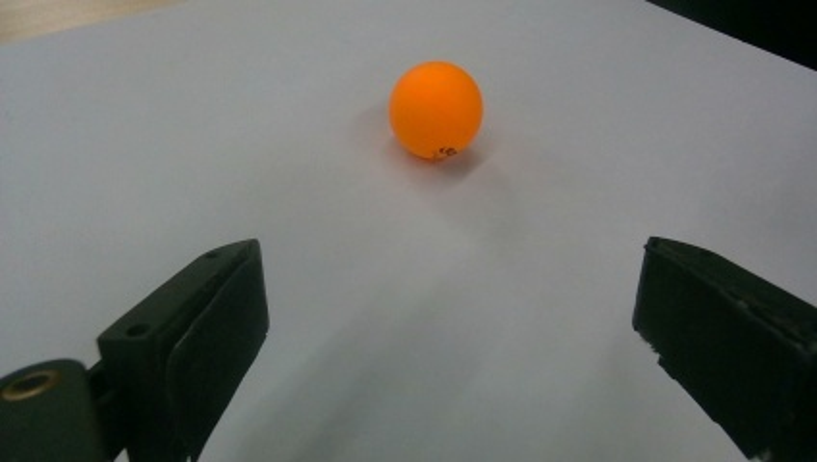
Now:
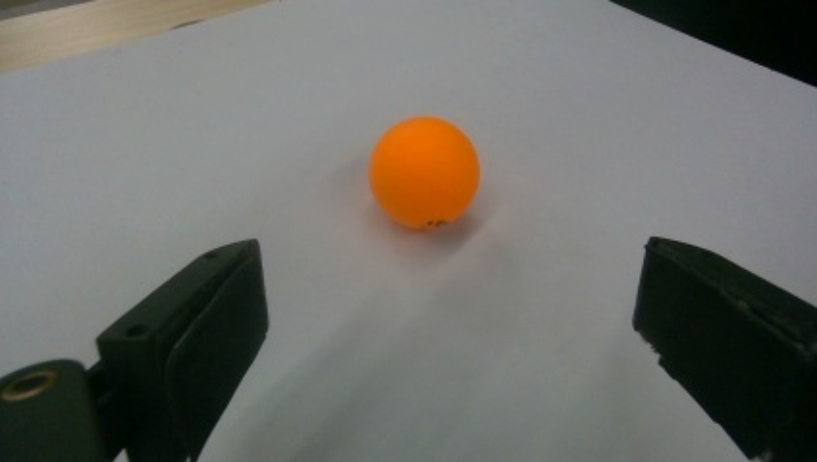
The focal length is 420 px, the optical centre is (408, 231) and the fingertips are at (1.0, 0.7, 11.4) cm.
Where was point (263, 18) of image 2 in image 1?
out of view
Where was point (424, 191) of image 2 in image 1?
[438, 121]
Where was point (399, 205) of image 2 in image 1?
[416, 134]
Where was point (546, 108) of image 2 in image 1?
[541, 68]
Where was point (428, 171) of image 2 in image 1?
[441, 103]
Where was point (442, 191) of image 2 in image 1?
[453, 121]
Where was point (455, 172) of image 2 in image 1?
[463, 107]
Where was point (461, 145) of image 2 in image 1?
[468, 85]
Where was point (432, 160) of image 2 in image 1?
[444, 94]
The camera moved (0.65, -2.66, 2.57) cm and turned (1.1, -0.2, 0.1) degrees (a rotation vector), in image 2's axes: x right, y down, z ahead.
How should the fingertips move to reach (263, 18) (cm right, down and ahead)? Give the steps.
In image 1: out of view, so can't triangulate
Depth by eye ≈ 24.9 cm
Right of the camera ≈ -8.7 cm
Down from the camera ≈ -12.8 cm
Offset = (right, down, depth) - fingertips = (-8.7, -12.8, 24.9) - (1.0, 0.7, 11.4) = (-9.7, -13.5, 13.5) cm
If I closed now, would that point be between the fingertips? no
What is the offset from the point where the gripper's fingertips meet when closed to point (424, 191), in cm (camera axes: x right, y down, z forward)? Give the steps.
In image 1: (438, 121)
Lens distortion: small
With the camera's turn undone = (438, 121) rotated by (-1.1, 0.2, -0.1) degrees = (439, 129)
Parallax in y = 129 - 191 = -62 px
Pixels from centre = 129 - 231 = -102 px
Depth = (focal length · move down - pixels from centre · move ahead) / parallax = (420 · (-2.66) - (-102) · 2.57) / (-62) = (-1117.2 - (-262.14)) / (-62) = -855.06 / (-62) = 13.8 cm
Right of the camera = (x - centre x) · depth / focal length = (424 - 408) · 13.8 / 420 = 0.5 cm
Down from the camera = (y - centre y) · depth / focal length = (191 - 231) · 13.8 / 420 = -1.3 cm
Offset = (right, down, depth) - fingertips = (0.5, -1.3, 13.8) - (1.0, 0.7, 11.4) = (-0.5, -2.0, 2.4) cm
If I closed now, would that point be between the fingertips? no
